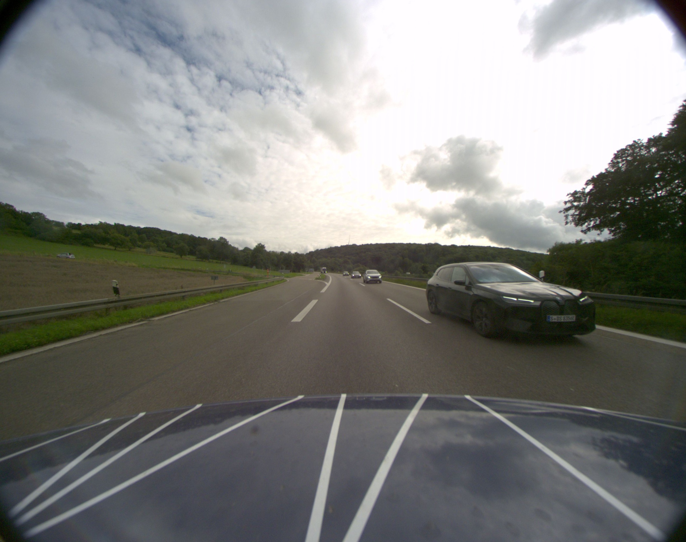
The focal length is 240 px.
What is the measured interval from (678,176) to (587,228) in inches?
599

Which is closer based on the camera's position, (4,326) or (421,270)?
(4,326)

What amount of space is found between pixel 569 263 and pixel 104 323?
59094mm

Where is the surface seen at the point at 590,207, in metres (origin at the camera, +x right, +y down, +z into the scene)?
(47.76, -12.88, 46.78)

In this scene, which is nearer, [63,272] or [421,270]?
[421,270]

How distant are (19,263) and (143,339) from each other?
5205cm

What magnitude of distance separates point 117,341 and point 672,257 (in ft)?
172

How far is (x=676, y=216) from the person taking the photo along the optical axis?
45365mm

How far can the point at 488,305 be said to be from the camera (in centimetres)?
693

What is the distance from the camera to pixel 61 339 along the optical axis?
230 inches

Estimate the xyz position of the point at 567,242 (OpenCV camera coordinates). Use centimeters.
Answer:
(4256, -600, 4599)

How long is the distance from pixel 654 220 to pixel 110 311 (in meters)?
67.6

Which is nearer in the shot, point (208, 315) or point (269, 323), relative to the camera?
point (269, 323)

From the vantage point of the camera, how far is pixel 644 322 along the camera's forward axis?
550 cm

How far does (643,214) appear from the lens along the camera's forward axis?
41.2 meters

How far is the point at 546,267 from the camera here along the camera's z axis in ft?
154

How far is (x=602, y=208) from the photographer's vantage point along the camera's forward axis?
46.0m

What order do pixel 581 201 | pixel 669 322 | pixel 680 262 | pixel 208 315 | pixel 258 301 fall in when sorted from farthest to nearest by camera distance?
pixel 581 201
pixel 680 262
pixel 258 301
pixel 208 315
pixel 669 322

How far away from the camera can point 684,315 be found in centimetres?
501

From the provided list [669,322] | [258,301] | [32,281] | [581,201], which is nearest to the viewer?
[669,322]

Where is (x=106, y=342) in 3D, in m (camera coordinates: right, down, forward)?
(-5.98, 1.72, 6.05)

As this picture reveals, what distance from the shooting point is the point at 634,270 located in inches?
1310

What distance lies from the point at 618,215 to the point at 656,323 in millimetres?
57016
